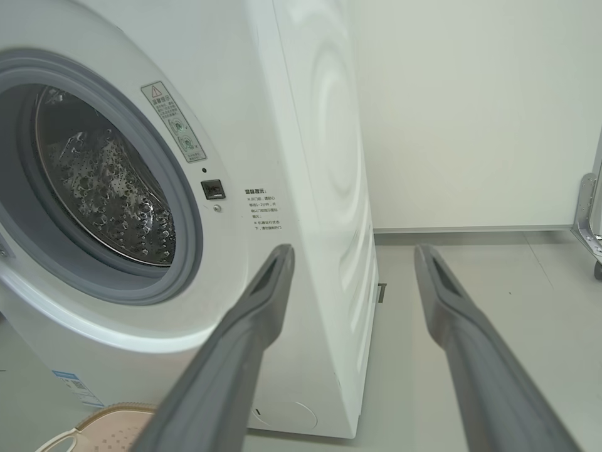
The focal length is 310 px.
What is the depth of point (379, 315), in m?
0.75
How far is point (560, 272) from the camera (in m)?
0.79
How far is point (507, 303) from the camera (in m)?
0.73
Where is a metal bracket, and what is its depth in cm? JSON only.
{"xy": [589, 184], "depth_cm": 78.0}
